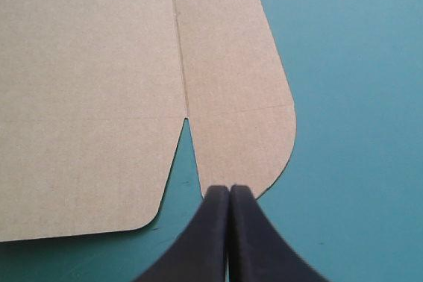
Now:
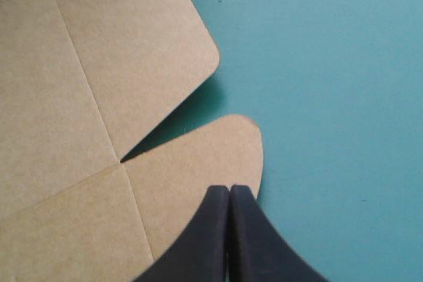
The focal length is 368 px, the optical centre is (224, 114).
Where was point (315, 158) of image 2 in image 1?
[276, 201]
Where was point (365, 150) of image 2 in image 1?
[321, 195]
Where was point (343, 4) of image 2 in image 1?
[304, 66]
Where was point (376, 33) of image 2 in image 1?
[332, 92]
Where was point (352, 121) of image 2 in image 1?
[310, 168]
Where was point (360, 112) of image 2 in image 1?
[317, 161]
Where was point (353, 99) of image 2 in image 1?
[311, 149]
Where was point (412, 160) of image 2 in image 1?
[362, 206]
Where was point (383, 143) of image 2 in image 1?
[337, 189]
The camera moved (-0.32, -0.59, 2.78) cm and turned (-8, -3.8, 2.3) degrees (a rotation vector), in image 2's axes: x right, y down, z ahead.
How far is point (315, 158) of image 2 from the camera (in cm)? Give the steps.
In image 1: (276, 201)
Lens distortion: small
With the camera's turn undone = (276, 201) rotated by (8, 3.8, -2.3) degrees = (302, 146)
Disparity in x = 302 − 315 = -13 px
Pixels from centre = 302 − 224 = 78 px
Depth = (focal length × move right − pixels from centre × move ahead) / disparity = (368 × (-0.32) − 78 × 2.78) / (-13) = (-117.76 − 216.84) / (-13) = -334.6 / (-13) = 25.7 cm
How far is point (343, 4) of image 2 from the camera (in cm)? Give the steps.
In image 1: (304, 66)
Lens distortion: small
With the camera's turn undone = (304, 66) rotated by (8, 3.8, -2.3) degrees = (330, 7)
Disparity in x = 330 − 343 = -13 px
Pixels from centre = 330 − 224 = 106 px
Depth = (focal length × move right − pixels from centre × move ahead) / disparity = (368 × (-0.32) − 106 × 2.78) / (-13) = (-117.76 − 294.68) / (-13) = -412.44 / (-13) = 31.7 cm
